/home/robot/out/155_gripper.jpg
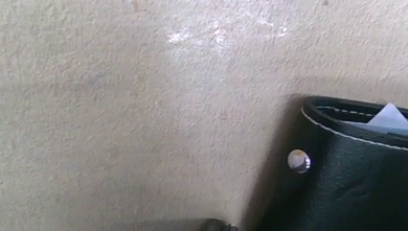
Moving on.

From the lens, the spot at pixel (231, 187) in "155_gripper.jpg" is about 14.0 cm away.
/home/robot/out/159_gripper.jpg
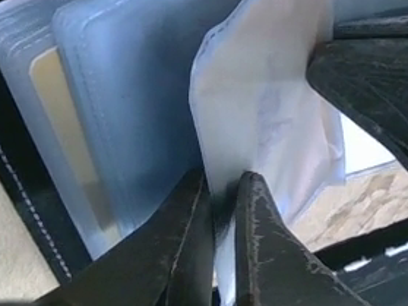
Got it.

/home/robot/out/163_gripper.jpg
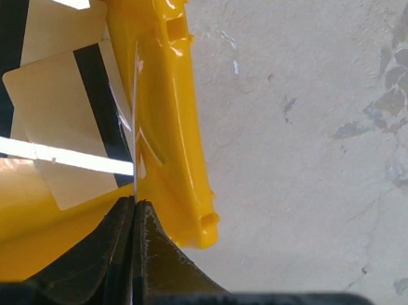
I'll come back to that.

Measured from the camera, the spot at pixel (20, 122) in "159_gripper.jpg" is 13.8 cm away.
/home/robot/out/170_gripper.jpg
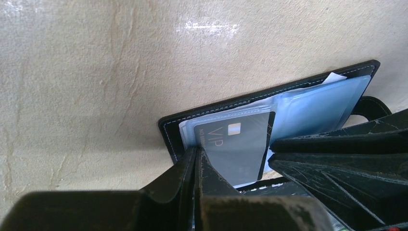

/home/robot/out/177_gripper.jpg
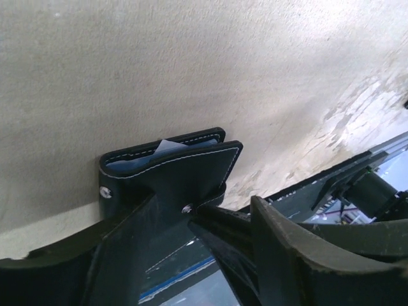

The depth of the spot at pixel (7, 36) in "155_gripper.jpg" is 10.2 cm.
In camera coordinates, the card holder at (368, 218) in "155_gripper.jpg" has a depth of 13.6 cm.
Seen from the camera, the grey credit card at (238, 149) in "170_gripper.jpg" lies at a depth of 15.7 cm.
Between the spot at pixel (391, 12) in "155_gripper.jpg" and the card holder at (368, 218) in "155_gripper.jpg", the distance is 6.3 cm.
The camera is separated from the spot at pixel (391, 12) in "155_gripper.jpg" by 12.3 cm.
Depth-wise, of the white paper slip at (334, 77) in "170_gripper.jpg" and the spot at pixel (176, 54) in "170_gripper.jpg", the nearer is the spot at pixel (176, 54) in "170_gripper.jpg".
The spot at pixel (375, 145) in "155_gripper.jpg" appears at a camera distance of 12.2 cm.
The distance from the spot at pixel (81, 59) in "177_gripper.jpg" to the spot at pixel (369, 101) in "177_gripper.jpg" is 28.3 cm.
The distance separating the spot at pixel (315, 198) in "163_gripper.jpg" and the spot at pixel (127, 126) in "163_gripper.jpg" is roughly 18.3 cm.
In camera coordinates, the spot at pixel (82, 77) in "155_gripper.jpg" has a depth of 11.0 cm.
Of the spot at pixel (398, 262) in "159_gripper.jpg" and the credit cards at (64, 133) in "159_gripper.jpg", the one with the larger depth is the spot at pixel (398, 262) in "159_gripper.jpg".
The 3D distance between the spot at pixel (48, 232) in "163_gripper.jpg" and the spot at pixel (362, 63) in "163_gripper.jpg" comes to 23.5 cm.
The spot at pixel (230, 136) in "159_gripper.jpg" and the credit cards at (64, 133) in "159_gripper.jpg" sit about 3.4 cm from each other.
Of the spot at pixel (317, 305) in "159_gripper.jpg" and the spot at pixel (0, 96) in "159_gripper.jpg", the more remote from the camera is the spot at pixel (0, 96) in "159_gripper.jpg".
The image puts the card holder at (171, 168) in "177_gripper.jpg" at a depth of 14.0 cm.
